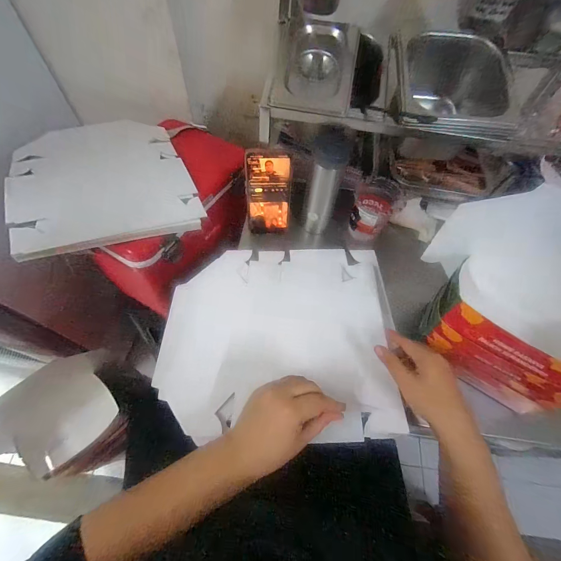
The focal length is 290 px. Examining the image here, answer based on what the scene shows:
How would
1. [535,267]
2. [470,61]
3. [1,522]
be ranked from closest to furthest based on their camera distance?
[535,267]
[470,61]
[1,522]

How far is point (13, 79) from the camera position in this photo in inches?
24.53

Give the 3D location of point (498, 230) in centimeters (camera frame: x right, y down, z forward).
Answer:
(30.1, -7.0, 39.9)

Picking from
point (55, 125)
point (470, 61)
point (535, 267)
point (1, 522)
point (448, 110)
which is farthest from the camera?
point (1, 522)

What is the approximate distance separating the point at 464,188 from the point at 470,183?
0.079 feet

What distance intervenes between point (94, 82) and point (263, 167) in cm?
50.5

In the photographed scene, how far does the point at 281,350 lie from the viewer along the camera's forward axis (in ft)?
1.486

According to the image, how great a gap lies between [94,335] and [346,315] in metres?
0.829

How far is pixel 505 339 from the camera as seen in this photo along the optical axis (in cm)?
34.9

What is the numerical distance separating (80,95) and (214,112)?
30.4cm

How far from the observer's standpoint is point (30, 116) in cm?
67.8

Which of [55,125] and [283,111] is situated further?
[55,125]

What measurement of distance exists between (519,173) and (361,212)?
1.456 ft

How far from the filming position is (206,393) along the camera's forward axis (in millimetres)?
423

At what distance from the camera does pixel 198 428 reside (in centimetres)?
39.8

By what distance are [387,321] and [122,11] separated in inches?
30.23

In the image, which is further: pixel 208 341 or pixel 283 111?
pixel 208 341

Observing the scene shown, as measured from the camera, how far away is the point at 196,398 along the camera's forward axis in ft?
1.374

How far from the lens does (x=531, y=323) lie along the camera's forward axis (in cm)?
41.2

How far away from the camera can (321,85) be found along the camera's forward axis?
0.420m

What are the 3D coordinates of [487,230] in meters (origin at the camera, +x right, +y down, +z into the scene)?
(0.293, -0.071, 0.408)

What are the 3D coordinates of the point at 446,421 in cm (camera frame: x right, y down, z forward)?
(19.3, 16.3, 33.8)

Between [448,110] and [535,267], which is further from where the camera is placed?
[448,110]
